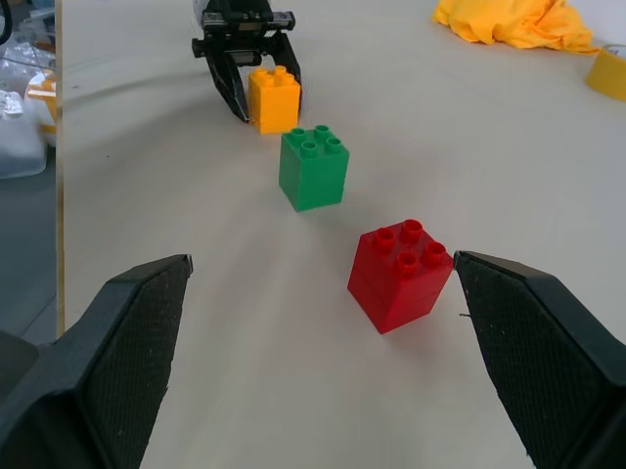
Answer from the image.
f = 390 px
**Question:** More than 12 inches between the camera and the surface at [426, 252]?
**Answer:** No

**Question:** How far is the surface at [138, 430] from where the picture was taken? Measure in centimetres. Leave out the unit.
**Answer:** 6.8

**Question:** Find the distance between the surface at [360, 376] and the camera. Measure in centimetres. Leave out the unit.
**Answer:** 15.8

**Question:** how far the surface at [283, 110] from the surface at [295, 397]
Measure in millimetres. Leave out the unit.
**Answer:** 210

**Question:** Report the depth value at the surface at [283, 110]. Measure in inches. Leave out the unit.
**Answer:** 11.4

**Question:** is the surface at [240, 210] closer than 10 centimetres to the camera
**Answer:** No

